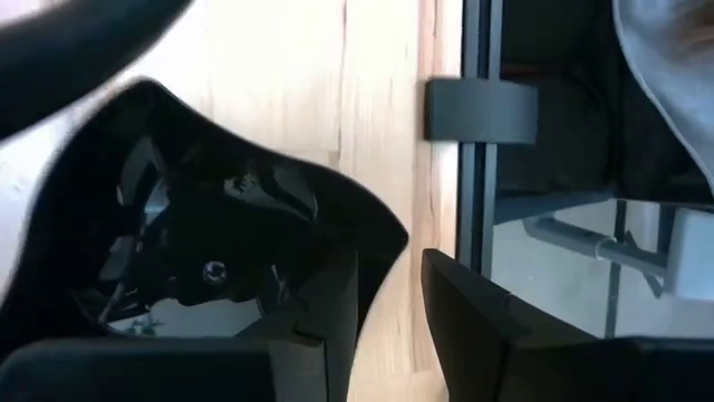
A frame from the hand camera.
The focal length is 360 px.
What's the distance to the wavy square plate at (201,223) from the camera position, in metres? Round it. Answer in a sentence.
Seen from the camera, the wavy square plate at (201,223) lies at a depth of 0.12 metres.
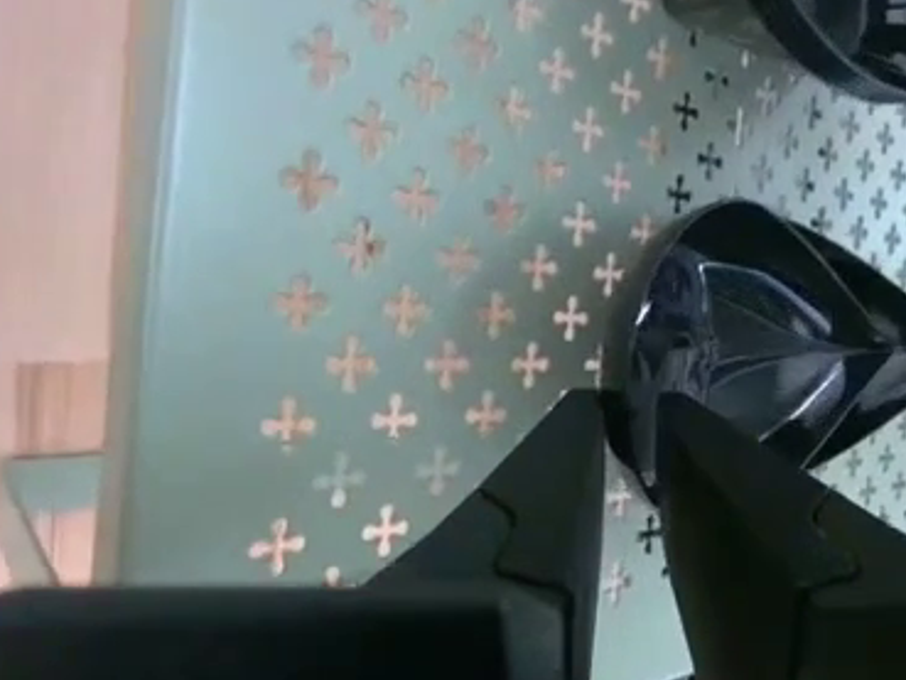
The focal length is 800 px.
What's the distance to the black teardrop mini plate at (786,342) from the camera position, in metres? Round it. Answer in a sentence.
Seen from the camera, the black teardrop mini plate at (786,342) lies at a depth of 0.14 metres.
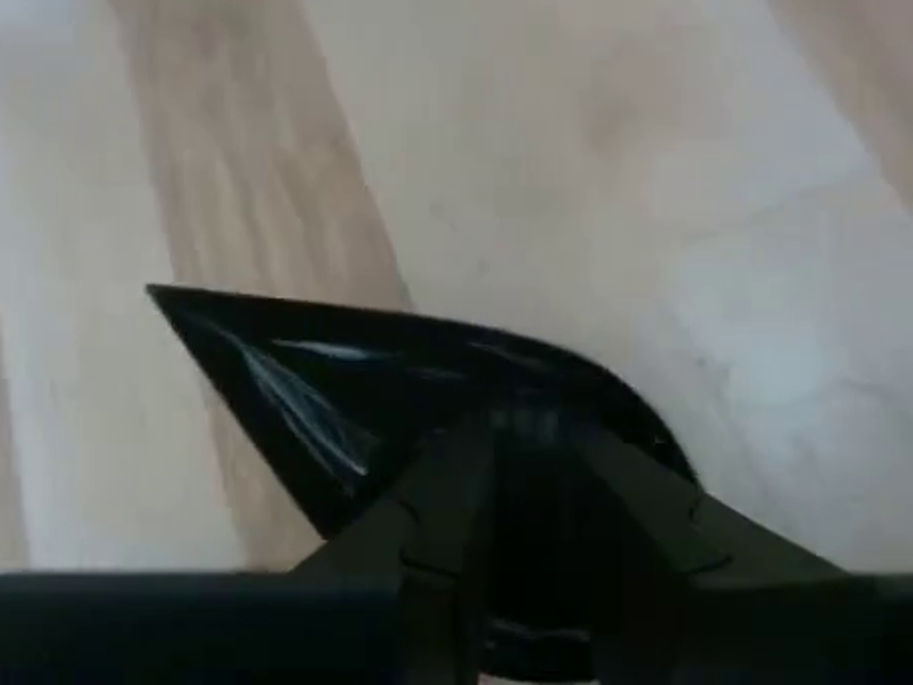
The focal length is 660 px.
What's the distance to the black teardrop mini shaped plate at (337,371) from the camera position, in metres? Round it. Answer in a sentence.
Seen from the camera, the black teardrop mini shaped plate at (337,371) lies at a depth of 0.12 metres.
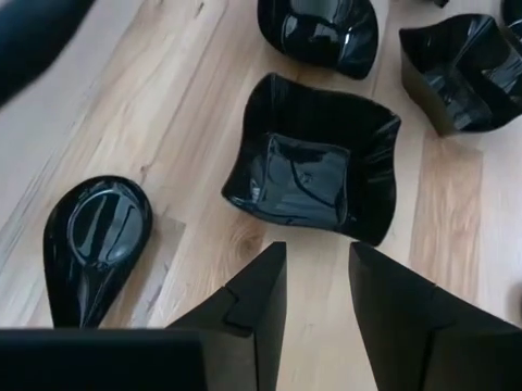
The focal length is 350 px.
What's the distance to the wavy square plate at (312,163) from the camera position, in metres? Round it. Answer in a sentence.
Seen from the camera, the wavy square plate lies at a depth of 0.22 metres.
